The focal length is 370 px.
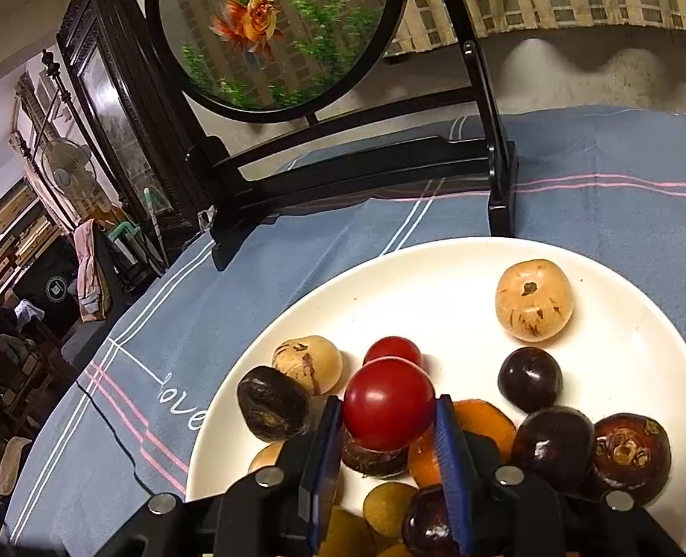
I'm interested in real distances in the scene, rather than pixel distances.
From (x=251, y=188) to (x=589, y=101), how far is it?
0.801m

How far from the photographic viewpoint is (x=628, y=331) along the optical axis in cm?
13.6

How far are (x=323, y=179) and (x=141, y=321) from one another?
282 millimetres

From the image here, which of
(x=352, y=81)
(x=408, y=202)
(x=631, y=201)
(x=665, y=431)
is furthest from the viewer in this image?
(x=408, y=202)

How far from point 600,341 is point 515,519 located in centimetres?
13.5

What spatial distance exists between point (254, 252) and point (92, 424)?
0.273 meters

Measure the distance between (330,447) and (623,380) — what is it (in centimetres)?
13.8

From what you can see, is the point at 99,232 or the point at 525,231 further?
the point at 99,232

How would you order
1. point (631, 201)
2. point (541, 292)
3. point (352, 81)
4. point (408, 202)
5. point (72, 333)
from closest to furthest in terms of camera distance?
point (541, 292) < point (631, 201) < point (352, 81) < point (408, 202) < point (72, 333)

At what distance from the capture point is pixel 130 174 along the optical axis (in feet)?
5.074

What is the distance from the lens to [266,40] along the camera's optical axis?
0.307 m

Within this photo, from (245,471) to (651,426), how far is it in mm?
206

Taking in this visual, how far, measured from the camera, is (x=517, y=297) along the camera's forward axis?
173 mm

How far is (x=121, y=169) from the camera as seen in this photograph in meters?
1.566

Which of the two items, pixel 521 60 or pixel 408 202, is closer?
pixel 408 202

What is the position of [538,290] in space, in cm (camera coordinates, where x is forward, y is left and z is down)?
(16.7, -9.7, 0.5)

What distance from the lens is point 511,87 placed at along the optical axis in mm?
769

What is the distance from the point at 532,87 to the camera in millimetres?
739

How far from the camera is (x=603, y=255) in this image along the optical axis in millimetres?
196

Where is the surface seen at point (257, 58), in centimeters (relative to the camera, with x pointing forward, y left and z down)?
(32.5, 9.3, -22.5)

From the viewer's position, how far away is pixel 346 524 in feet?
0.387

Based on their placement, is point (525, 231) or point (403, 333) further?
point (525, 231)

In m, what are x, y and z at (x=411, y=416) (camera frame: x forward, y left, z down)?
(0.105, -0.020, 0.042)
